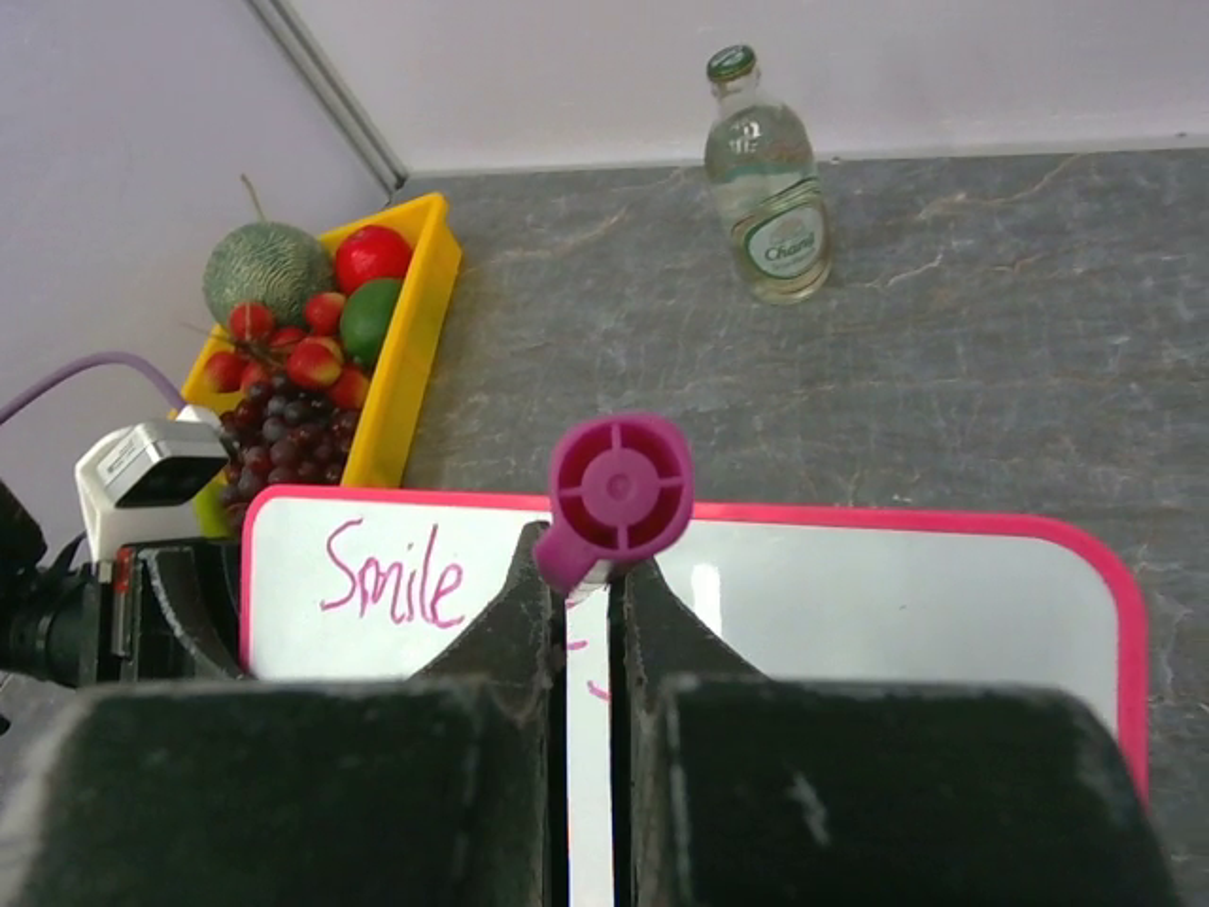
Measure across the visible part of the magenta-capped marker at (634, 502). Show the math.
Real size ≈ 1.6 cm
Edge pixels: (552, 502), (692, 502)
Apparent size = 692 - 552 = 140 px
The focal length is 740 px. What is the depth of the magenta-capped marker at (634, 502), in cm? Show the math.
Distance = focal length · real size / apparent size = 740 · 1.6 / 140 = 8.5 cm
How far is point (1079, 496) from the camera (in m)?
0.364
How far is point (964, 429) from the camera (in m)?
0.410
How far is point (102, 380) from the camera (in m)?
0.716
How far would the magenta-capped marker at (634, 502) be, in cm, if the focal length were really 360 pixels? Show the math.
Distance = focal length · real size / apparent size = 360 · 1.6 / 140 = 4.1 cm
